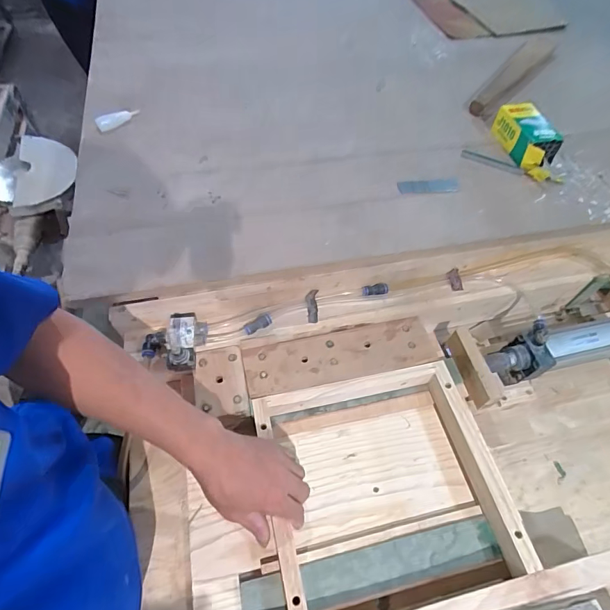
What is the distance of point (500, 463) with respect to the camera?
1.891 feet

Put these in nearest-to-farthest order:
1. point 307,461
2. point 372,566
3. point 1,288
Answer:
point 1,288, point 372,566, point 307,461

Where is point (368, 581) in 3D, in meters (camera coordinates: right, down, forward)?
(0.076, 0.329, 0.468)

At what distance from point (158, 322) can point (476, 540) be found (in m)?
0.514

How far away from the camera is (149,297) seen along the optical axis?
53.7 centimetres

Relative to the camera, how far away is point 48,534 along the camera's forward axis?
0.288m

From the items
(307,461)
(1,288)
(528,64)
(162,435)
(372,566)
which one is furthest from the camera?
(528,64)

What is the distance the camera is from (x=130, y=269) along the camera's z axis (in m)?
0.541

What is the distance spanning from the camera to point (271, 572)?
47.6 cm

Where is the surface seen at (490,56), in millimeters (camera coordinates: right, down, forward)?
(436, -583, 924)

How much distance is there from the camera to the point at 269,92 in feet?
3.459

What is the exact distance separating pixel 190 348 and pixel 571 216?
62.8cm

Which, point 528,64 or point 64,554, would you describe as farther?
point 528,64

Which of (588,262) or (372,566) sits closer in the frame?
(372,566)

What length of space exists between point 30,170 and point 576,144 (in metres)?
1.261

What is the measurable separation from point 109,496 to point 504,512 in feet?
1.481

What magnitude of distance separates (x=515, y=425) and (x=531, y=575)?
0.213m

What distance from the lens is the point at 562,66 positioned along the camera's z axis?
34.75 inches

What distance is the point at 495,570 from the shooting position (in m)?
0.481

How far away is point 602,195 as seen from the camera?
0.672 meters

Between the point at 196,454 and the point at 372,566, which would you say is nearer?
the point at 196,454

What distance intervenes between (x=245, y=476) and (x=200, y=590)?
172 mm

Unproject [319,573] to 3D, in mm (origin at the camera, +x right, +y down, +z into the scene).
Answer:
(17, 323, 474)
